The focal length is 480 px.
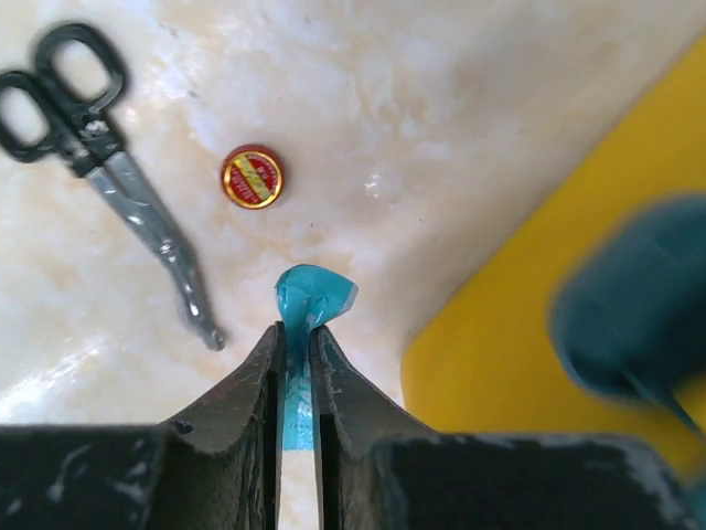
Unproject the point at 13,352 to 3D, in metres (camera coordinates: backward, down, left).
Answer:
(-0.225, 0.044, 0.172)

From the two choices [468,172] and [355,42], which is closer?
[355,42]

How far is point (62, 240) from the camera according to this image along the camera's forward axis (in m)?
0.20

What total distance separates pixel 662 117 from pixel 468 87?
0.217 feet

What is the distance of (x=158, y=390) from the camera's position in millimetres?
240

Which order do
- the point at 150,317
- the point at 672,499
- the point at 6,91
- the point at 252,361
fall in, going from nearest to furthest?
1. the point at 672,499
2. the point at 252,361
3. the point at 6,91
4. the point at 150,317

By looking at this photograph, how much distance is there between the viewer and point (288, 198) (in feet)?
0.66

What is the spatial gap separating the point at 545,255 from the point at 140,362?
0.19 metres

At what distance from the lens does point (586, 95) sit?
19.0 centimetres

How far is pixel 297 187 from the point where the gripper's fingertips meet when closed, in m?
0.07

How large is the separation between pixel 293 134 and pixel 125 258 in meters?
0.10

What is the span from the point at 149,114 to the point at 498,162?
5.56 inches

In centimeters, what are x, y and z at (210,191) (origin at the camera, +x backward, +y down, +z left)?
(-19.7, -3.1, 6.0)

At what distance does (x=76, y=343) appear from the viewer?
225mm

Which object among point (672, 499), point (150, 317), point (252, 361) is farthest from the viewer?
point (150, 317)

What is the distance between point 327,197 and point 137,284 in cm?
9.7

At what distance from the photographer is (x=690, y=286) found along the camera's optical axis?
0.322 feet

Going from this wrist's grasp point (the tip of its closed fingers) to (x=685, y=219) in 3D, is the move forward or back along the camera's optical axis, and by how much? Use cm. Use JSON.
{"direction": "back", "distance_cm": 5.2}

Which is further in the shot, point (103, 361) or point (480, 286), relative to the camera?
point (103, 361)

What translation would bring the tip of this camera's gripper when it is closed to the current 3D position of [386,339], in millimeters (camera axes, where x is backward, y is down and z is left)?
(-85, 15, -33)

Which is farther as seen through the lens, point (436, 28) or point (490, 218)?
point (490, 218)

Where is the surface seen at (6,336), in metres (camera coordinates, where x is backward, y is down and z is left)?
(-0.221, 0.035, 0.173)

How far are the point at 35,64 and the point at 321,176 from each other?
4.59 inches

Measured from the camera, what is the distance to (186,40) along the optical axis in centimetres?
17.2

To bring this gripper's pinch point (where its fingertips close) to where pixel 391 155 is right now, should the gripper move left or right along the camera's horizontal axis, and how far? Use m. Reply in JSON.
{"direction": "right", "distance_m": 0.032}

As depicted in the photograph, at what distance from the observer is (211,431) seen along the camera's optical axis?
0.07 metres

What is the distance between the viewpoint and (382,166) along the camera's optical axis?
0.646 ft
